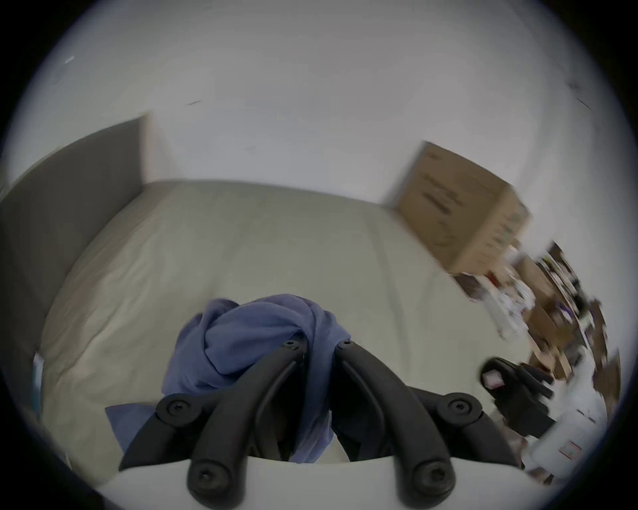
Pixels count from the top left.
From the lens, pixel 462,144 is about 0.901 metres away.
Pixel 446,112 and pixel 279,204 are 1.134 metres apart.
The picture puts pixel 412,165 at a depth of 0.992 metres.
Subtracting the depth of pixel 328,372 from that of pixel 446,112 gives 0.652 metres.
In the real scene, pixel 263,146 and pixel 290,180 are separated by 0.228 metres, point to point.
